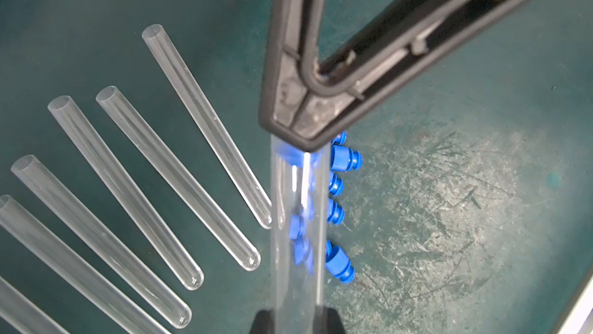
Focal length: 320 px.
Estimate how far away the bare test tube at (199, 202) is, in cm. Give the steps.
True size: about 15.5 cm
Edges: (102, 89), (256, 267)
Size in the image = sqrt((256 - 102)^2 + (267 - 89)^2) = 235 px
Distance = focal length * true size / size in the image = 320 * 15.5 / 235 = 21.1 cm
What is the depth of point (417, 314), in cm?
21.9
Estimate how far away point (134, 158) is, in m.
0.218
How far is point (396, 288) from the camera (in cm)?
21.9
